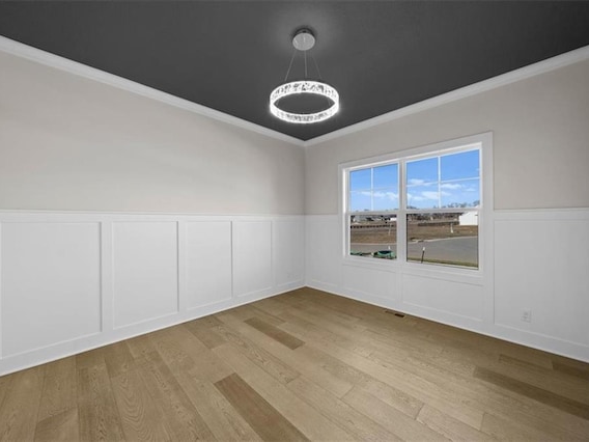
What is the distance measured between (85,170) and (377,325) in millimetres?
3508

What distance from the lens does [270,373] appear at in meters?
2.06

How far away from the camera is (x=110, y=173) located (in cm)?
260

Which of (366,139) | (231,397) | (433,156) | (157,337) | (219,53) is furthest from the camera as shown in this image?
(366,139)

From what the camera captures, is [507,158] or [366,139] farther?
[366,139]

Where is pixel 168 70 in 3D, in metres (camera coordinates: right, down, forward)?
(-1.24, -1.48, 2.49)

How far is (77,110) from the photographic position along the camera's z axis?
7.90ft

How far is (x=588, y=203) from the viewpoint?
7.21 feet

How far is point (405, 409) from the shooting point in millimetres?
1663

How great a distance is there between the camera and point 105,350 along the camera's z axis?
2436 millimetres

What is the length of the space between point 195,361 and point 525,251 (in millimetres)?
3318

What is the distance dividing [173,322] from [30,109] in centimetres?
247

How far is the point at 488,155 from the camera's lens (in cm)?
269

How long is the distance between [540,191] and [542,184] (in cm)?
7

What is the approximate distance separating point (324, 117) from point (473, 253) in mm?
2306

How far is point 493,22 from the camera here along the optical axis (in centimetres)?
190

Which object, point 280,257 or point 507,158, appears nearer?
point 507,158

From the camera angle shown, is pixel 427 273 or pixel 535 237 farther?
pixel 427 273

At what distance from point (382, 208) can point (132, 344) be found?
11.4 feet

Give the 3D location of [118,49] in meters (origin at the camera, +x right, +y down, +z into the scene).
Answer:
(-1.52, -1.48, 2.18)

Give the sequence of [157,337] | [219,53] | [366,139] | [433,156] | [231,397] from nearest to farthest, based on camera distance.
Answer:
[231,397] → [219,53] → [157,337] → [433,156] → [366,139]

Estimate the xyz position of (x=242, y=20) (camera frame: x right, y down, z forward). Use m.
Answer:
(-0.39, -1.50, 1.89)

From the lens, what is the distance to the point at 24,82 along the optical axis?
85.6 inches
